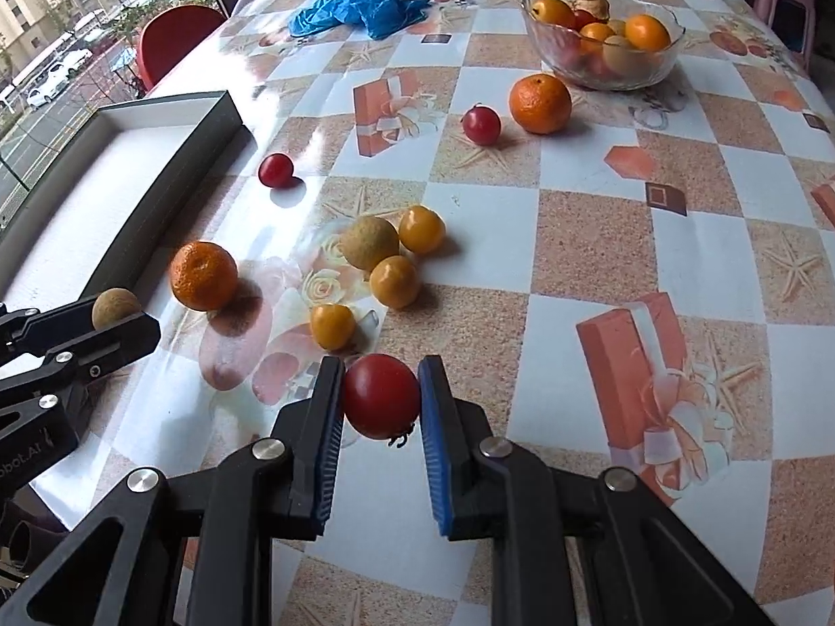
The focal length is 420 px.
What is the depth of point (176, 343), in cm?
20.9
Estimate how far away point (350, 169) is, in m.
0.252
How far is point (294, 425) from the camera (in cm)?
8.9
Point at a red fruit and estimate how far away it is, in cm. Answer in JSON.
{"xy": [381, 396], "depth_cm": 10.0}
